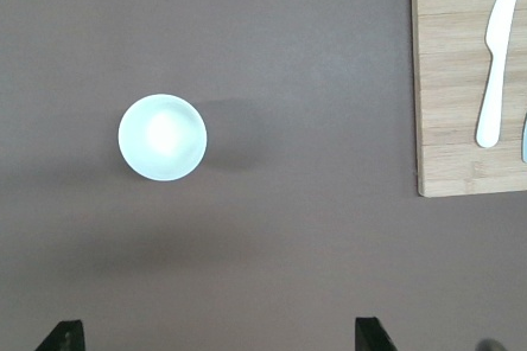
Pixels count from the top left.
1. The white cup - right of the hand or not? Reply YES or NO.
NO
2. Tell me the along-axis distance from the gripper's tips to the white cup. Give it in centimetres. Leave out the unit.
28.4
